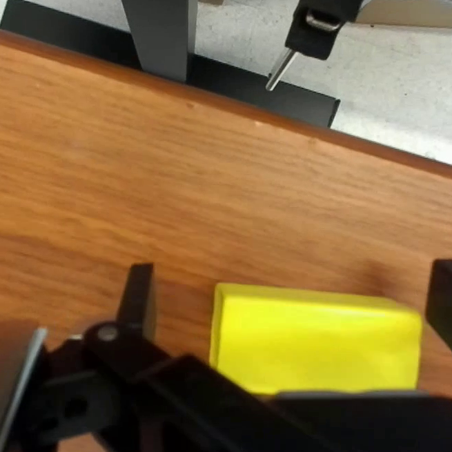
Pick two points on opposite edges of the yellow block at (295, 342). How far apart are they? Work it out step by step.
True span ≈ 6.6 cm
Edges: (212, 335), (419, 353)
Span in the image = √((419 − 212)² + (353 − 335)²) = 208 px
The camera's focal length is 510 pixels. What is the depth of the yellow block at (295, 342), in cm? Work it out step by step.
Depth = focal length × true span / span in the image = 510 × 6.6 / 208 = 16.2 cm
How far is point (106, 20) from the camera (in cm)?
94.5
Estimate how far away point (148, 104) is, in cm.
17.9
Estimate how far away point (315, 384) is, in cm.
15.7
